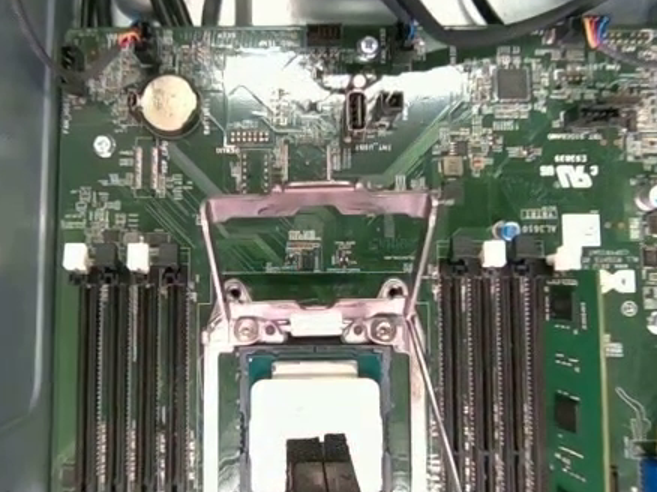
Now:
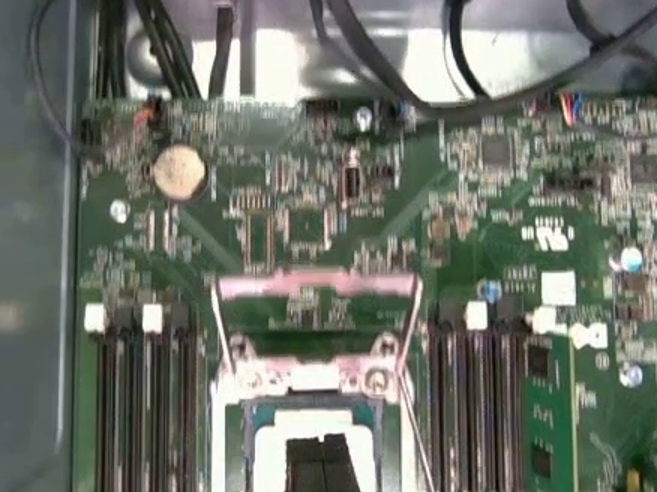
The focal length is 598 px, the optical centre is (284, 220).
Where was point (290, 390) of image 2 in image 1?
[289, 337]
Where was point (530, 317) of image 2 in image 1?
[551, 257]
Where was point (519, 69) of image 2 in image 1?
[536, 0]
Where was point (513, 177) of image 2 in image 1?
[531, 110]
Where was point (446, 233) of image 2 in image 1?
[458, 169]
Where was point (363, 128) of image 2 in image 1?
[368, 57]
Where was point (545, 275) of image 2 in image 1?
[566, 216]
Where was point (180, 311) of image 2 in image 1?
[169, 250]
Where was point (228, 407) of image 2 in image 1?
[222, 356]
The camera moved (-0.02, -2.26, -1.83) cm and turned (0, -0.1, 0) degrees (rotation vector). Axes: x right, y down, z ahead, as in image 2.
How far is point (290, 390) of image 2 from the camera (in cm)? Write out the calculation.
Same point in image 1: (289, 337)
Lens distortion: small
Without the rotation = (289, 337) rotated by (0, 0.1, 0) degrees = (290, 337)
Parallax in y = 337 - 390 = -53 px
Pixels from centre = 337 - 220 = 117 px
Depth = (focal length * move down - pixels from centre * move ahead) / parallax = (598 * (-2.26) - 117 * (-1.83)) / (-53) = (-1351.48 - (-214.11)) / (-53) = -1137.37 / (-53) = 21.5 cm
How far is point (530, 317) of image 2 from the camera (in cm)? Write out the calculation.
Same point in image 1: (551, 257)
Lens distortion: small
Without the rotation = (551, 257) rotated by (0, 0.1, 0) degrees = (552, 257)
Parallax in y = 257 - 317 = -60 px
Pixels from centre = 257 - 220 = 37 px
Depth = (focal length * move down - pixels from centre * move ahead) / parallax = (598 * (-2.26) - 37 * (-1.83)) / (-60) = (-1351.48 - (-67.71)) / (-60) = -1283.77 / (-60) = 21.4 cm
